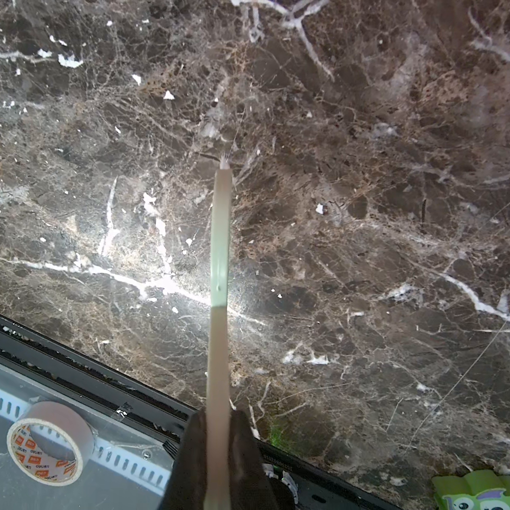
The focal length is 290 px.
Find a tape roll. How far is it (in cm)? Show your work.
Position in the image: (49, 470)
Edges: (24, 472), (80, 416)
Apparent size = √((80 − 24)² + (472 − 416)²) = 79 px
Physical size ≈ 9.5 cm
Depth = focal length × physical size / apparent size = 290 × 9.5 / 79 = 34.9 cm
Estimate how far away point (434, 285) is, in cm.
24.1
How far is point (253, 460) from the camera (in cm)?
7.2
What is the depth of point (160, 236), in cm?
26.3
